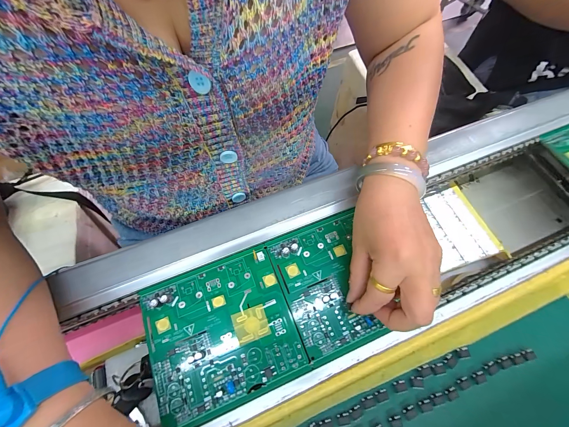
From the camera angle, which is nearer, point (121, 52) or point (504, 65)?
point (121, 52)

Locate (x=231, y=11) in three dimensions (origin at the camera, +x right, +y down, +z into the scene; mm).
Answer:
(-34, -132, 163)

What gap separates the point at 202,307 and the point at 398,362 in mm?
182

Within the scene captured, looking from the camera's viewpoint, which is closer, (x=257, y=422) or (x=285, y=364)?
(x=257, y=422)

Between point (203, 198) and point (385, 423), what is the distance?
266 mm

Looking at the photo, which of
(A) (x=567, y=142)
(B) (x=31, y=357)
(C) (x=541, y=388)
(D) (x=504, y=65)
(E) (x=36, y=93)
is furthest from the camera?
(D) (x=504, y=65)

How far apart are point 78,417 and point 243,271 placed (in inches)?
5.90

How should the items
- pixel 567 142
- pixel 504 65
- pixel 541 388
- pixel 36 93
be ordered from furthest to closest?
pixel 504 65 > pixel 567 142 > pixel 541 388 > pixel 36 93

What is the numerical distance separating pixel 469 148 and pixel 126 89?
360 millimetres

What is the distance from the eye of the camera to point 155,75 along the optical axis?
17.4 centimetres

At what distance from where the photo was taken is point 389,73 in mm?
267

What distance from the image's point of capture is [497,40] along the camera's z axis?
66.7 cm

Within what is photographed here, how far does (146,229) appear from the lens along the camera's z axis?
0.35 metres

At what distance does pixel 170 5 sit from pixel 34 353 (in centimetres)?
26.4

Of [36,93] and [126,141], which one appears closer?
[36,93]

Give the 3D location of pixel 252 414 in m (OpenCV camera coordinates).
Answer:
(-0.026, 0.164, 0.204)

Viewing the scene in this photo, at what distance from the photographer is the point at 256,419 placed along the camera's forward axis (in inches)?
7.83

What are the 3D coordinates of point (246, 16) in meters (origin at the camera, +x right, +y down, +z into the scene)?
(-0.026, -0.134, 0.170)

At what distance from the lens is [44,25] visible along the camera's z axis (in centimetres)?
13.7

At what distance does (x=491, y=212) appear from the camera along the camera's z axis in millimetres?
421

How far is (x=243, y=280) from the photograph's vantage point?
25.2cm

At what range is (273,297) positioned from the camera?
24.5 cm

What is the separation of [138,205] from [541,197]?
588 millimetres
